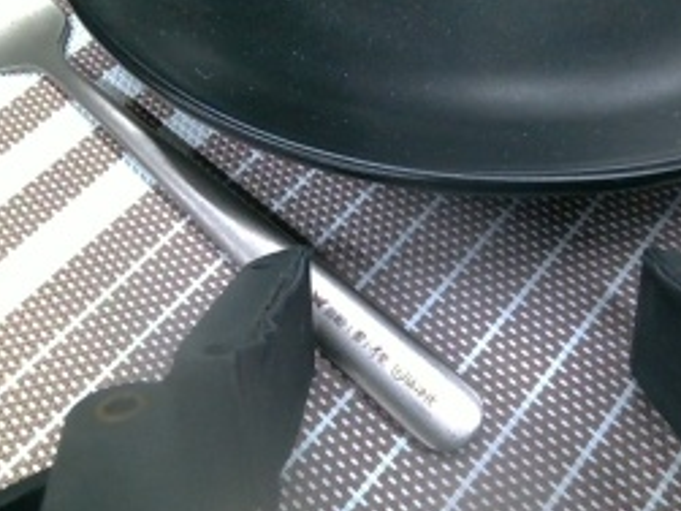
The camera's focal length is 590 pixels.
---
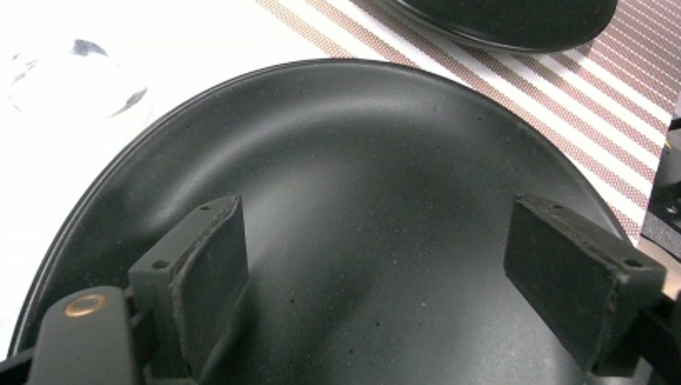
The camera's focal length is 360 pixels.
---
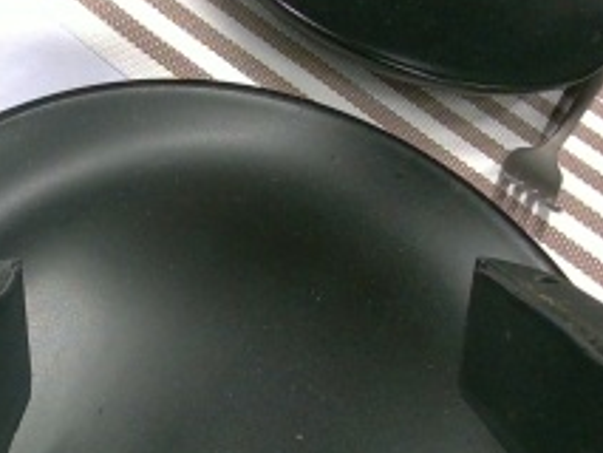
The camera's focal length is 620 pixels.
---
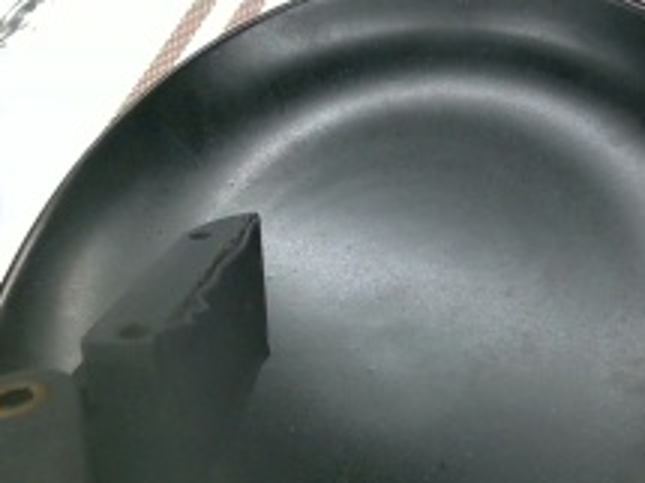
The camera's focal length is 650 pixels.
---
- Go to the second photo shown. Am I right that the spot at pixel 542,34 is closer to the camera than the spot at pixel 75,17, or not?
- No
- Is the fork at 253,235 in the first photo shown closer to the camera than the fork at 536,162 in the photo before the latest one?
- Yes
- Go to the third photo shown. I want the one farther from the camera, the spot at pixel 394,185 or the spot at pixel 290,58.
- The spot at pixel 290,58
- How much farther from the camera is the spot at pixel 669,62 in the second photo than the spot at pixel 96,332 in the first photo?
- 5.8 in
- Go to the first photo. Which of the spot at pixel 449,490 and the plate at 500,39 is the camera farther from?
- The plate at 500,39
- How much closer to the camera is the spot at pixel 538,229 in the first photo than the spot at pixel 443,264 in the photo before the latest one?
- 3.0 in
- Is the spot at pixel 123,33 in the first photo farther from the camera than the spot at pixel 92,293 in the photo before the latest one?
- No
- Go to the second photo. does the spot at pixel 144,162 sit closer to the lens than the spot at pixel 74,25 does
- Yes
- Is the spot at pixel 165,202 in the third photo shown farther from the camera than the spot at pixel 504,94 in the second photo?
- No
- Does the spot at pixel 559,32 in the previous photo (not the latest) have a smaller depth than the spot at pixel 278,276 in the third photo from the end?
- No
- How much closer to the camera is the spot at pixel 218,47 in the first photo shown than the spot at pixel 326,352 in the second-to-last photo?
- 1.9 in
